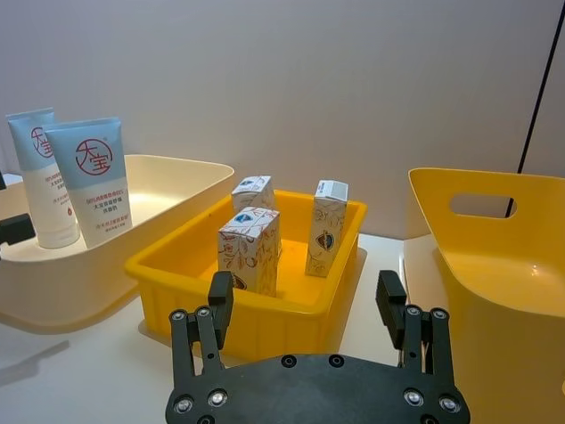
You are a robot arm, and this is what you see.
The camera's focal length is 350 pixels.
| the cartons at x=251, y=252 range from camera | 28.7 centimetres |
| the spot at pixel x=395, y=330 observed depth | 14.9 centimetres |
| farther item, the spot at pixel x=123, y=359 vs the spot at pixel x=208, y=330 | the spot at pixel x=123, y=359 |
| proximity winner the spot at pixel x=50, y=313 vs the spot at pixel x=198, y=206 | the spot at pixel x=50, y=313 |
